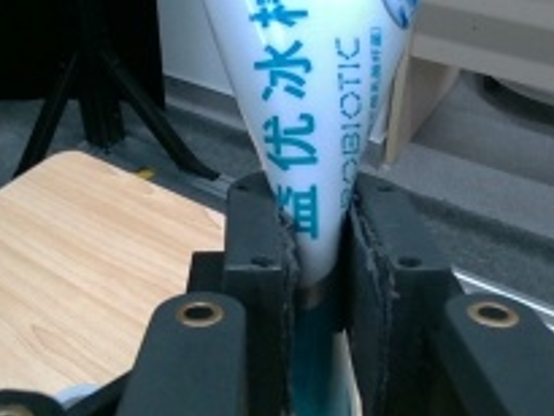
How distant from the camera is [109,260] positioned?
492 mm

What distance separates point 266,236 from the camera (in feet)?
0.275

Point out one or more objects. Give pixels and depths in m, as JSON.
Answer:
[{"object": "tube", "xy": [314, 36], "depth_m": 0.079}]

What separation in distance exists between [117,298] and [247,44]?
0.409 m

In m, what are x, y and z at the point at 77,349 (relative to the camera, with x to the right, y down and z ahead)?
(-0.145, 0.102, 0.424)

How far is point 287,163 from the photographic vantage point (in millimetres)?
87

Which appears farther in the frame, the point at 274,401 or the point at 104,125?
the point at 104,125

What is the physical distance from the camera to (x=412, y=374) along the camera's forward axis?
0.080 metres

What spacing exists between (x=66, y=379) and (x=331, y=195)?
1.222 ft

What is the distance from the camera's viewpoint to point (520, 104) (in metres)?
1.799

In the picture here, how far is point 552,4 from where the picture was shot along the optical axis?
116.0 cm

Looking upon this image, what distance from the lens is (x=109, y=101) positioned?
156.5 cm

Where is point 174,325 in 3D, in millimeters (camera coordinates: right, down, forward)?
(-12, 14, 68)

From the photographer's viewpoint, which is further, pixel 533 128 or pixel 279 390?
pixel 533 128

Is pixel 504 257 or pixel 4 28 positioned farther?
pixel 4 28

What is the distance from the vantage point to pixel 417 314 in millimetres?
78

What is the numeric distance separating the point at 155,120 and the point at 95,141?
269 mm

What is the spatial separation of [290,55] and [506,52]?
1.312 metres
